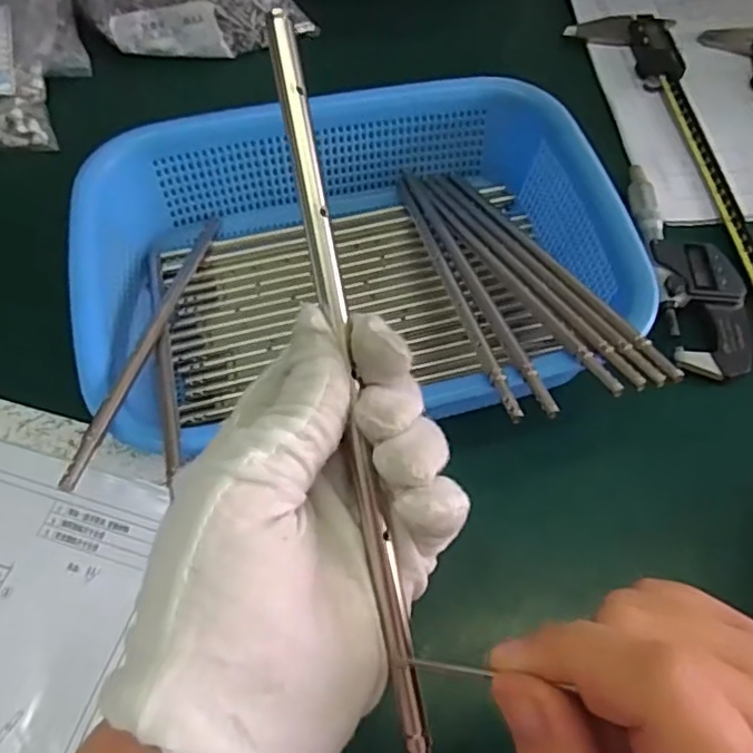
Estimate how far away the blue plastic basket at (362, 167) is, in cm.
37.8
